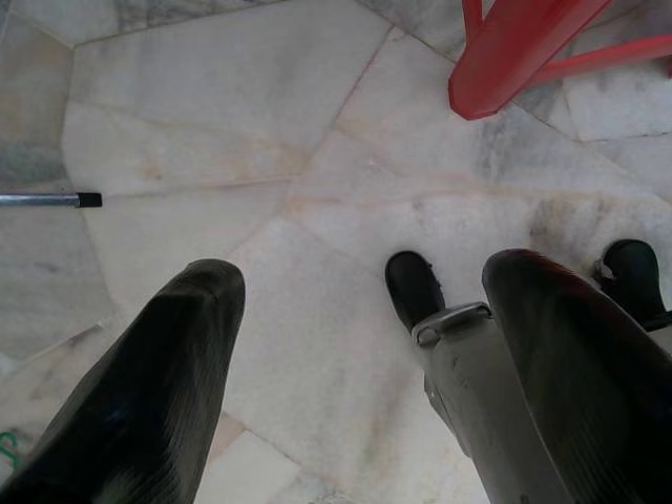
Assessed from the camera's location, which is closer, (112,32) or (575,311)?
(575,311)

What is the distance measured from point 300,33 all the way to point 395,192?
0.896 feet

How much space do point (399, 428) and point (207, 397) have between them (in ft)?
2.057

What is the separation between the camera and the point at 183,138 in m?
0.649

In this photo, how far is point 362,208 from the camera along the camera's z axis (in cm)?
63.8

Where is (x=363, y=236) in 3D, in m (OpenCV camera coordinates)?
(0.034, -0.025, 0.640)

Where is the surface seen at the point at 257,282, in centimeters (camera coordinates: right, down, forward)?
(-12.6, 4.5, 65.2)

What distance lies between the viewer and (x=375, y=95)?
629 mm

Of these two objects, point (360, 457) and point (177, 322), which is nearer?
point (177, 322)

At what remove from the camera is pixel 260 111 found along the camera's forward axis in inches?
25.18

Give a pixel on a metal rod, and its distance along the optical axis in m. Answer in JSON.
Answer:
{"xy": [47, 198], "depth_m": 0.645}

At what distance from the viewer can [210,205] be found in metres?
0.652

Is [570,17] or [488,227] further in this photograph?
[488,227]

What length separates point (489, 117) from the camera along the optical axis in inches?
24.46

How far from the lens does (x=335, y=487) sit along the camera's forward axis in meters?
0.658

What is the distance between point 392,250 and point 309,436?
0.310 meters

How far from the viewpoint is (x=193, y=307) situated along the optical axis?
74 millimetres

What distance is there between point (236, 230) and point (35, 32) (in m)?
0.437
